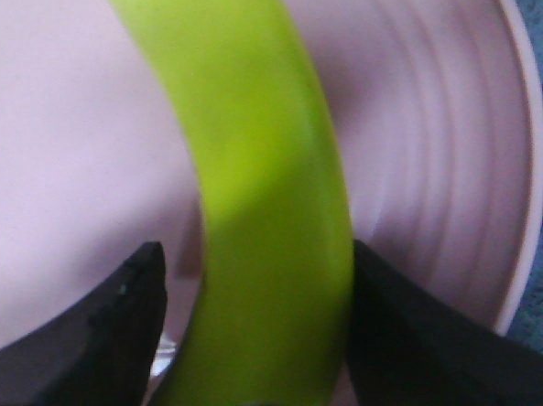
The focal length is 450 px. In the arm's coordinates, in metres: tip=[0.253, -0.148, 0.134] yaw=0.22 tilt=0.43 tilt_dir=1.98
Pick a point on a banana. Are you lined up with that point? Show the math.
Banana: at (259, 197)
Where the gripper would land: (249, 296)
Gap right in the picture ≈ 0.003 m
Gap up in the picture ≈ 0.026 m
Picture right, in the arm's axes = (cos(yaw), sin(yaw)) = (cos(0.22), sin(0.22)) = (0.976, 0.218)
Picture up, in the arm's axes = (-sin(yaw), cos(yaw)) = (-0.218, 0.976)
Move = gap right × picture right + gap up × picture up = 0.003 × (0.976, 0.218) + 0.026 × (-0.218, 0.976) = (-0.003, 0.026) m
Goal = tip + move = (0.253, -0.148) + (-0.003, 0.026) = (0.250, -0.122) m
Length of the move = √((-0.003)² + 0.026²) = 0.026 m
Lined up (within 0.02 m)? 0.026 ≥ 0.02, so no
